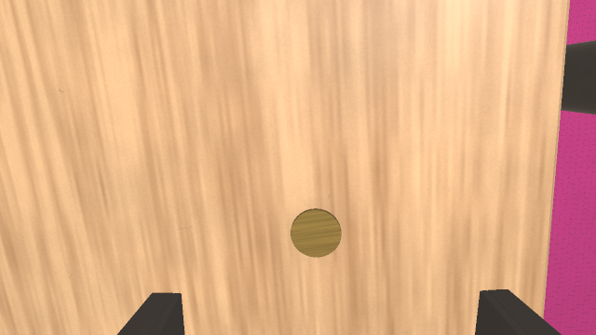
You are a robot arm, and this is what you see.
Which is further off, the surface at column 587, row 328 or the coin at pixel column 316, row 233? surface at column 587, row 328
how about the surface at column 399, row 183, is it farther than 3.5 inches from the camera yep
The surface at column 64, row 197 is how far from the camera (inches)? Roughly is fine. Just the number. 6
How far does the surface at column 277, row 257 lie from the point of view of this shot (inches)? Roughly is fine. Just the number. 6
